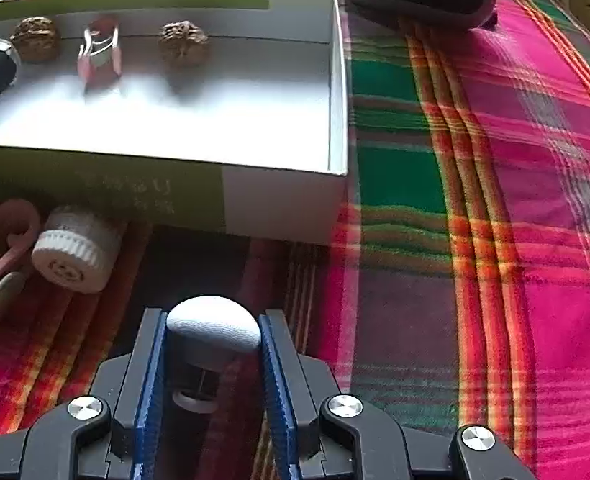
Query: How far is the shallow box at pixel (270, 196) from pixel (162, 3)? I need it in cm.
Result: 16.1 centimeters
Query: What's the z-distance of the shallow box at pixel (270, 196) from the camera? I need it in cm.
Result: 13.9 centimeters
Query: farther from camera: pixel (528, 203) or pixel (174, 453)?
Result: Pixel (528, 203)
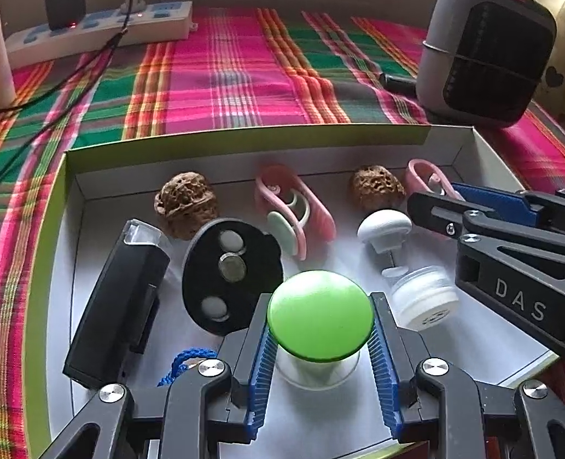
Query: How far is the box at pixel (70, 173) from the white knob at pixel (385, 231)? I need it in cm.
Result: 15.3 centimeters
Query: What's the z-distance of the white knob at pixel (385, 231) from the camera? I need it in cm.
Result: 14.5 centimeters
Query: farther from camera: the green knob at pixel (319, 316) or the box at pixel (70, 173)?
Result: The box
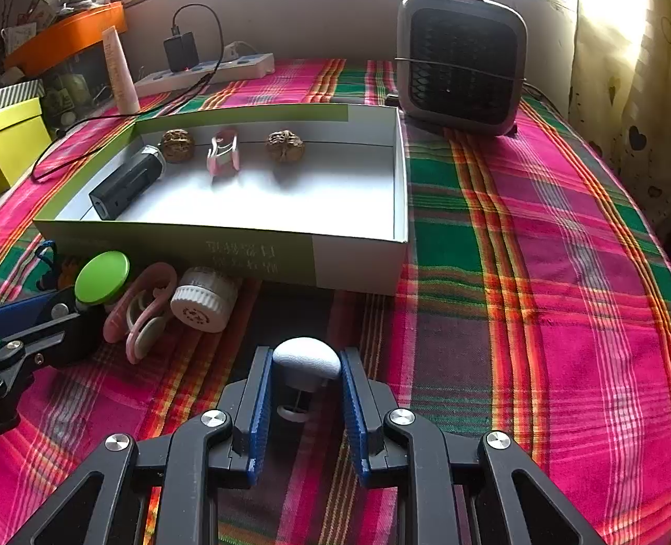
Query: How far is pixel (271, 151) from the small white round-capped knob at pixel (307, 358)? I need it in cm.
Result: 15.6 centimeters
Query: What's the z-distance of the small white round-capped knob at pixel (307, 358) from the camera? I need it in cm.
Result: 10.8 centimeters
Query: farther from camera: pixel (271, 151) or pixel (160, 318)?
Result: Pixel (271, 151)
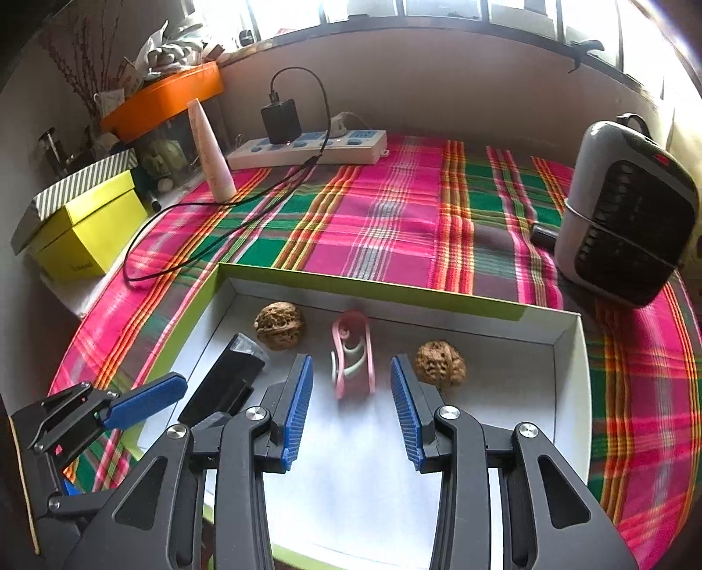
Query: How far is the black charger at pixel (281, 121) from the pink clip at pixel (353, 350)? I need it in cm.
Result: 35.3 centimeters
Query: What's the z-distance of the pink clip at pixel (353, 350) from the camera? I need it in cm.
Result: 14.3 centimeters
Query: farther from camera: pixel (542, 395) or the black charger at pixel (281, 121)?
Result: The black charger at pixel (281, 121)
